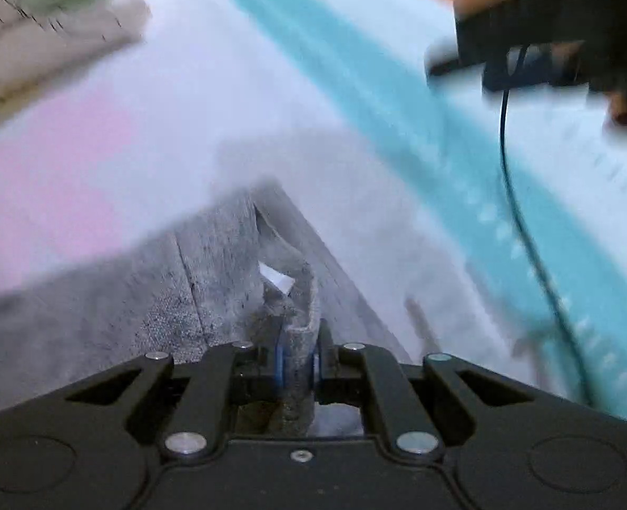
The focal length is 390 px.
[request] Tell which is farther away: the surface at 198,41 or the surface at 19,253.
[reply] surface at 198,41
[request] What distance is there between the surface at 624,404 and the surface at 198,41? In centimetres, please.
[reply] 58.3
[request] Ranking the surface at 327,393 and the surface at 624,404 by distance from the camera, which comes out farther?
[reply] surface at 624,404
